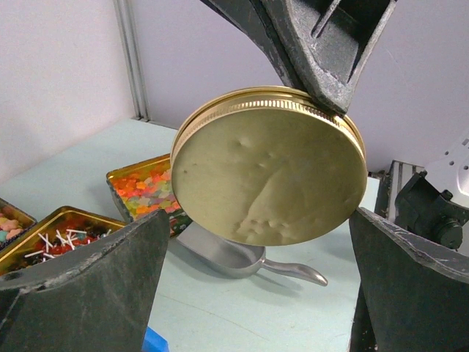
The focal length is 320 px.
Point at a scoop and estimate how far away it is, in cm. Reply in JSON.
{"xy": [237, 259], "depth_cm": 48.2}
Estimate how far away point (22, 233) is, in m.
0.453
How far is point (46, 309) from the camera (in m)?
0.065
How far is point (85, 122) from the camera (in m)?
0.787
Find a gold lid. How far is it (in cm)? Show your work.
Pixel: (269, 171)
Edge pixels: (171, 166), (365, 166)
Apparent size = 365 − 171 = 194 px
True size ≈ 7.4 cm
Depth = focal length × true size ÷ apparent size = 320 × 7.4 ÷ 194 = 12.2 cm
